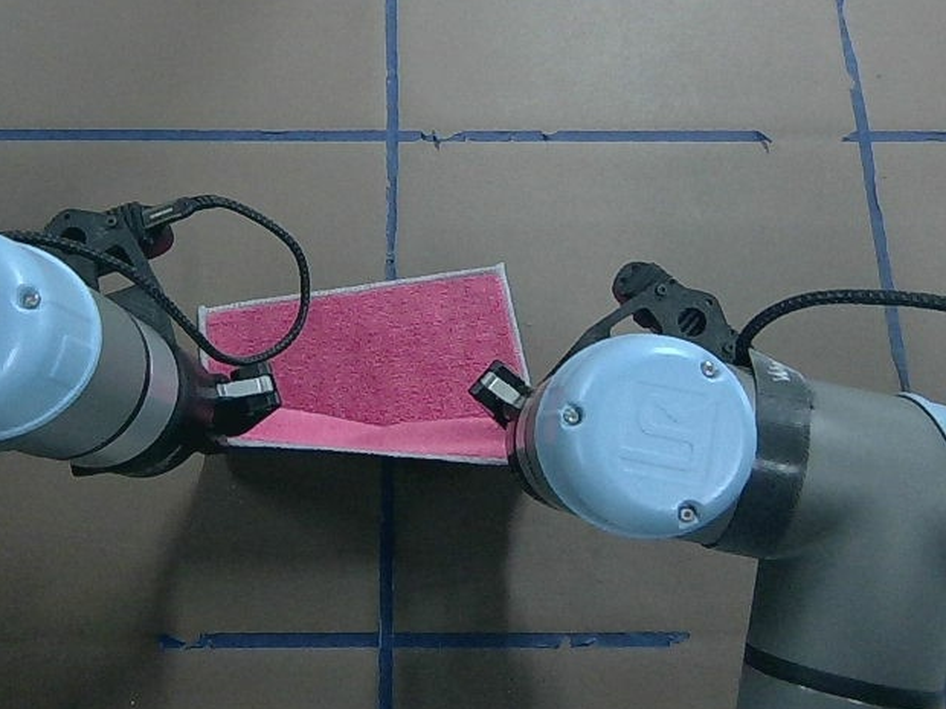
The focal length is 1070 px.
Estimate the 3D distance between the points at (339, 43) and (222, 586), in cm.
46.1
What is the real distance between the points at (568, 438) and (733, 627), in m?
0.45
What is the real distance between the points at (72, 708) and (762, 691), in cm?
51.1
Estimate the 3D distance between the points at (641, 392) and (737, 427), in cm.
3.7
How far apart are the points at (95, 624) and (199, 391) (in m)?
0.31
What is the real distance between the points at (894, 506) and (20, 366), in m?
0.33
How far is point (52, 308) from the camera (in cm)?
38.2
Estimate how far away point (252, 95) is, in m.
0.91
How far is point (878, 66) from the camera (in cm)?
92.8
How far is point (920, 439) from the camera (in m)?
0.41
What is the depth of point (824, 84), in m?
0.92
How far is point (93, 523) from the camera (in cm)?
78.7
